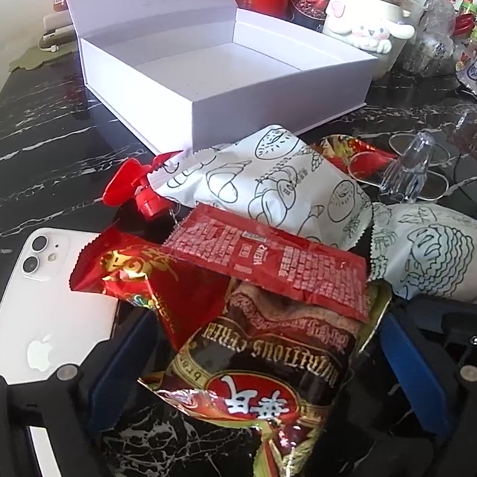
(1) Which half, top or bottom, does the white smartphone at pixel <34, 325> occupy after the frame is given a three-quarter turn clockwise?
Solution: bottom
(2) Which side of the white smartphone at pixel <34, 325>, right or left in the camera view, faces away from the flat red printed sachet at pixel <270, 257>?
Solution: left
